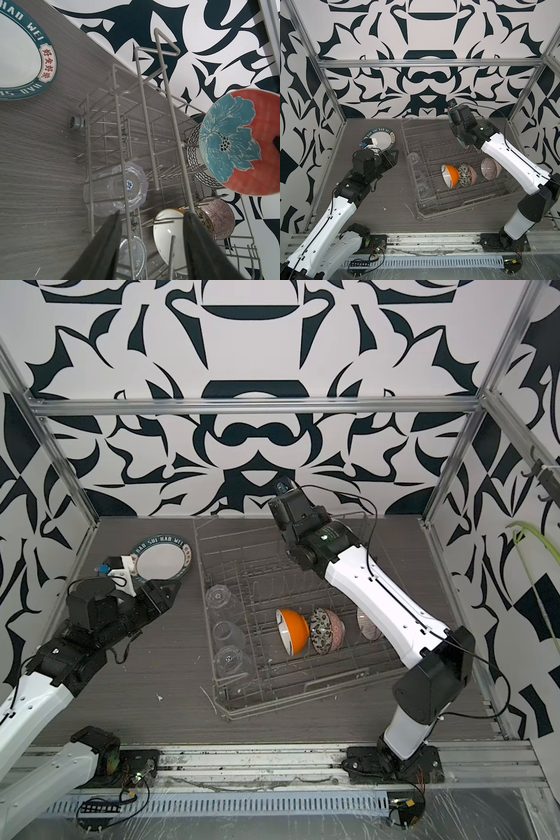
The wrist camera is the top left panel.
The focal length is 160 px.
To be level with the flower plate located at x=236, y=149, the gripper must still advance 257 mm.
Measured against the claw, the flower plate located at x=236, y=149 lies right.
